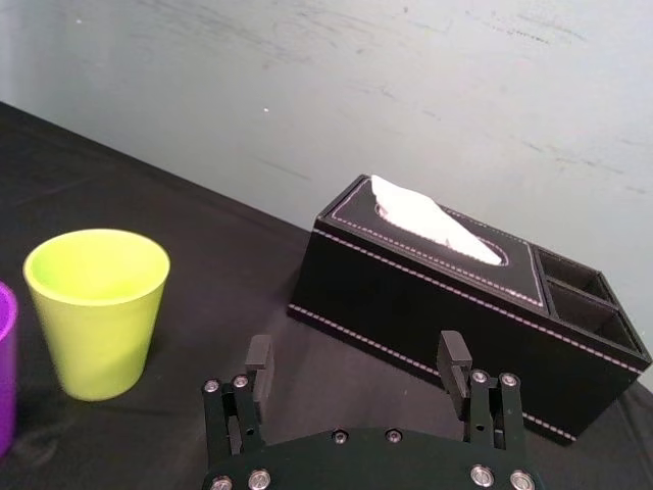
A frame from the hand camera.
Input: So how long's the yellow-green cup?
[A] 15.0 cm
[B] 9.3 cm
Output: B
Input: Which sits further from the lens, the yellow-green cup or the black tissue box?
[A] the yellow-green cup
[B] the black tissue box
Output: B
